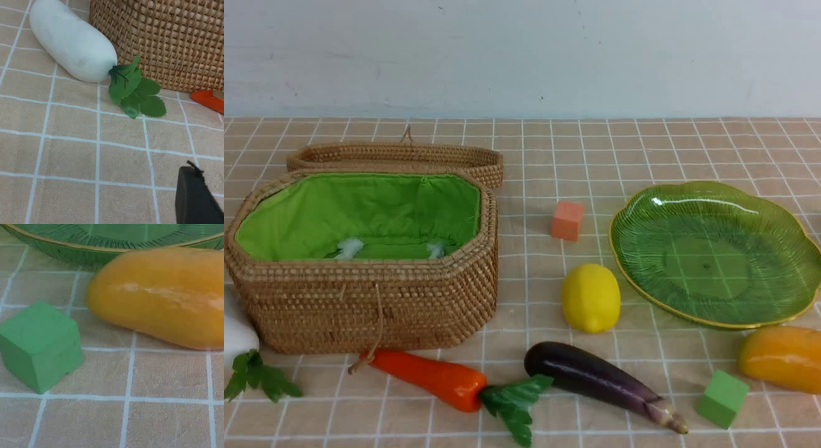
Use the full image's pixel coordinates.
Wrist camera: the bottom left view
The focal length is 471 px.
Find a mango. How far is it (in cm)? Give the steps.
Pixel: (186, 295)
Endpoints: (180, 346), (193, 248)
Size in pixels = sqrt((193 - 180)**2 + (346 - 248)**2) = 99 px
Physical size ~ 6.0 cm
Distance from the camera = focal length * physical size / size in pixels = 471 * 6.0 / 99 = 28.5 cm
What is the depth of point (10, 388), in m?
0.282
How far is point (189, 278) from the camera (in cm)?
27.1
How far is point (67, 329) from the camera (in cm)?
26.8
